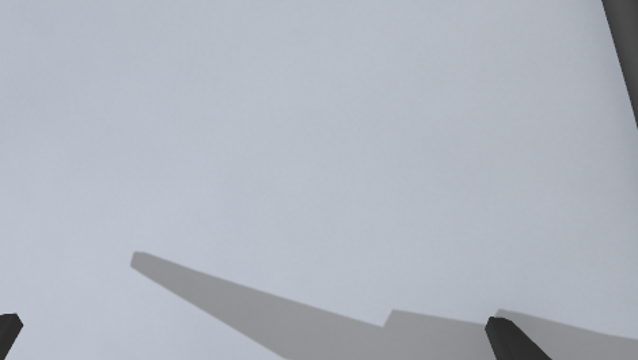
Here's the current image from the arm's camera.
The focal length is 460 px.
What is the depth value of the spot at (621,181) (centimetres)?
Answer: 9.7 centimetres
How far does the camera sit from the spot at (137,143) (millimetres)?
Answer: 114 millimetres
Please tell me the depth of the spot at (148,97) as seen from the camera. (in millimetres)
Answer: 112 millimetres
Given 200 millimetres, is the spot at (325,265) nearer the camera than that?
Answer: yes
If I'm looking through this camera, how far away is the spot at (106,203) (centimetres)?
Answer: 11.9 centimetres
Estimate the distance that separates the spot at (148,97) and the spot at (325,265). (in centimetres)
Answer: 6.0 centimetres
